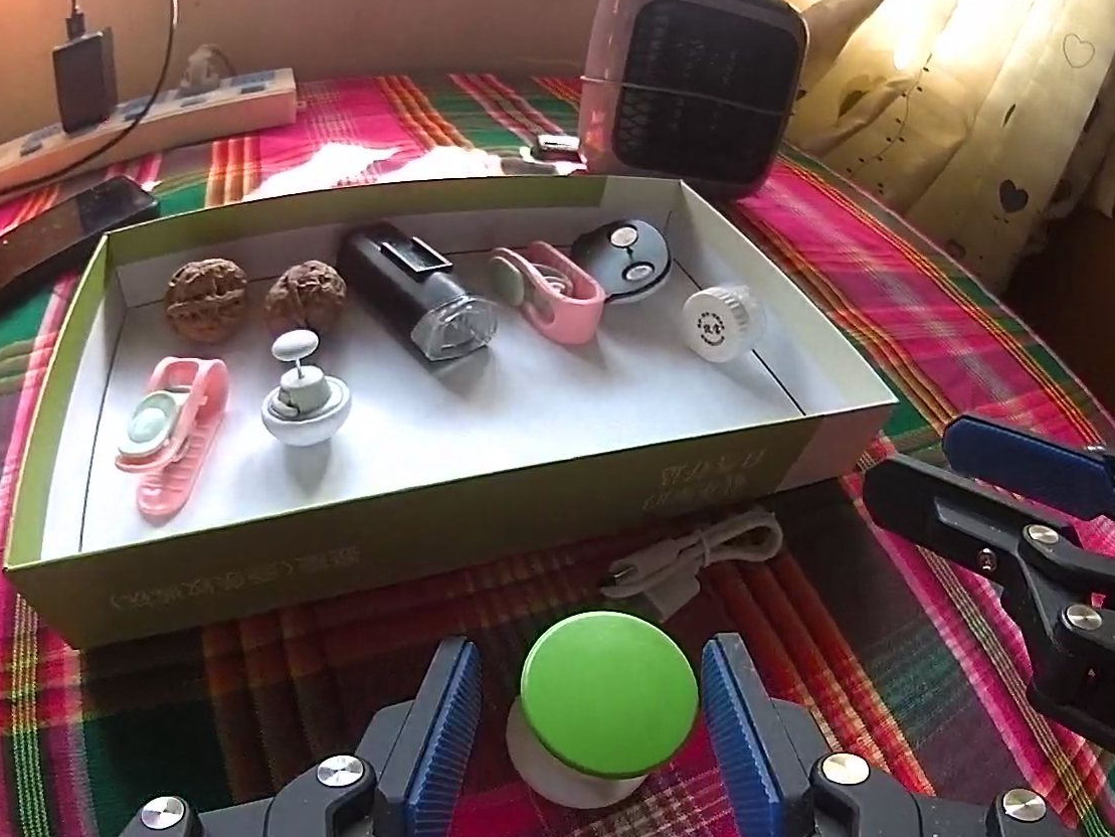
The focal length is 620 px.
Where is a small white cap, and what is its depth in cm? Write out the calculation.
Location: (720, 315)
Edges: (713, 286), (732, 359)
Span in pixels = sqrt((732 - 713)^2 + (359 - 286)^2) = 75 px
Physical span ≈ 2.7 cm
Distance = focal length * physical span / span in pixels = 620 * 2.7 / 75 = 22.3 cm
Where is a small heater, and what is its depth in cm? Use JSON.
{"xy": [692, 69], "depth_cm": 25.9}
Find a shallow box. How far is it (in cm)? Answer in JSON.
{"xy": [313, 519], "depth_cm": 11.0}
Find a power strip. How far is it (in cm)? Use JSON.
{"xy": [250, 102], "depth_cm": 29.2}
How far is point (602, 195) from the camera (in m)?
0.240
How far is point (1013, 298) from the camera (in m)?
0.808
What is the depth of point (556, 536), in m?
0.150
